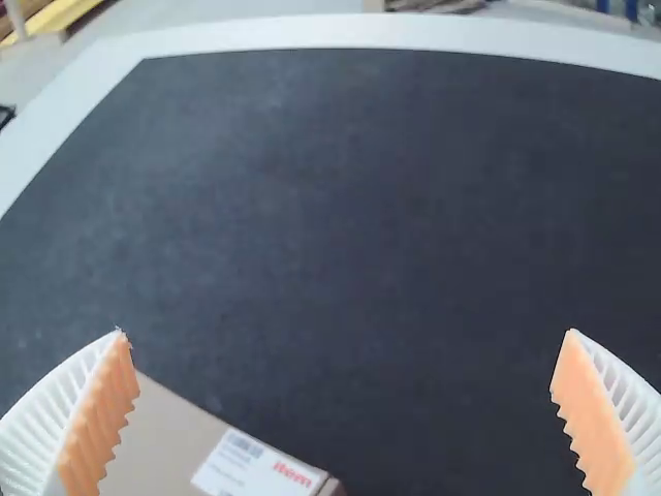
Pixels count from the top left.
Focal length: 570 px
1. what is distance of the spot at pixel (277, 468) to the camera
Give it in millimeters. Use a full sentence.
Relative to the camera, the spot at pixel (277, 468) sits at a depth of 307mm.
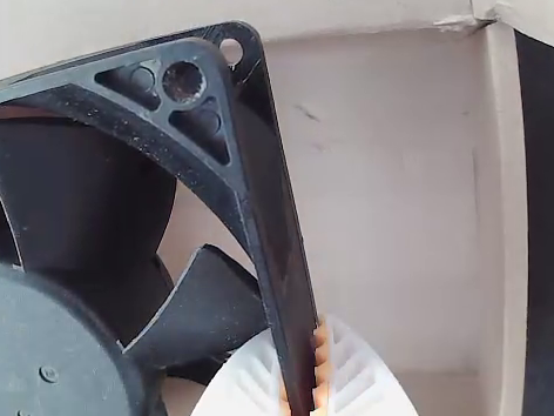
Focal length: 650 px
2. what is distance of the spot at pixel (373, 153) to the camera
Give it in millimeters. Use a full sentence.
Relative to the camera, the spot at pixel (373, 153) sits at a depth of 222mm.
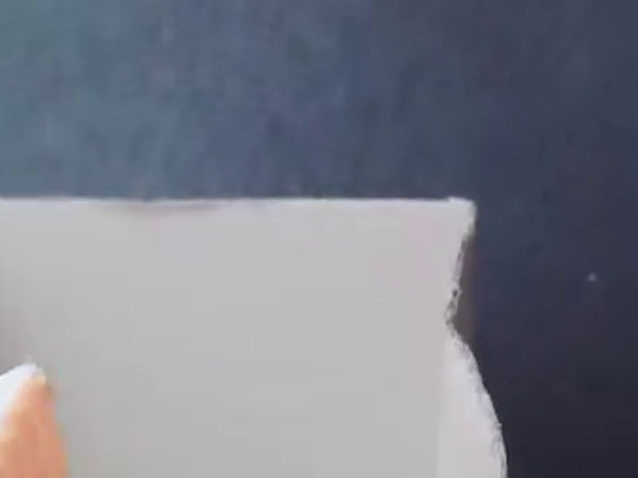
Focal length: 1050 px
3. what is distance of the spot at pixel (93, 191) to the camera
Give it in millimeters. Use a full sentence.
Relative to the camera, the spot at pixel (93, 191) sits at a depth of 427mm.
